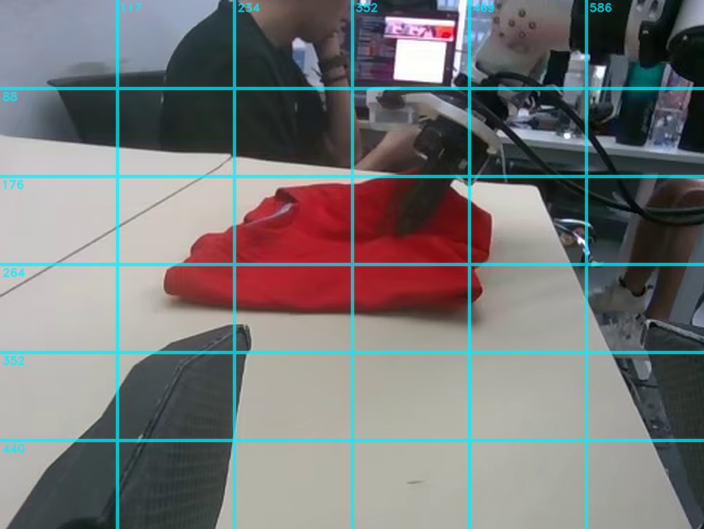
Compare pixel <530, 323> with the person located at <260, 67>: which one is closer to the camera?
Pixel <530, 323>
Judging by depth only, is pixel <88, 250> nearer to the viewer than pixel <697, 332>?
No
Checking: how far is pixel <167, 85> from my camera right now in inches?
37.8 in
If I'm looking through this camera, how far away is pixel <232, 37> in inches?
36.8 in
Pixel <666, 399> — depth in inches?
3.5 in
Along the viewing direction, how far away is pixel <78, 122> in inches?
40.4 in
